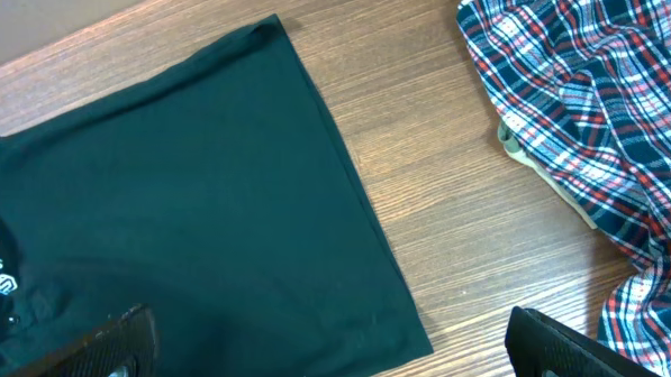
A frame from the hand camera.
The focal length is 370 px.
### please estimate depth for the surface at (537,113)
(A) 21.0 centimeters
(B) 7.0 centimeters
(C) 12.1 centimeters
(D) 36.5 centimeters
D

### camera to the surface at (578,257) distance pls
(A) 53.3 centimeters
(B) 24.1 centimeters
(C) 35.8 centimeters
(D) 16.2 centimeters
C

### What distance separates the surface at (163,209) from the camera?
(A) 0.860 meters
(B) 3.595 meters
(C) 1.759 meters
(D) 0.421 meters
D

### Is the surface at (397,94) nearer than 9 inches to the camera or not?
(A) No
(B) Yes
A

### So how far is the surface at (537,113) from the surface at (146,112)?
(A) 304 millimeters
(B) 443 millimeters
B

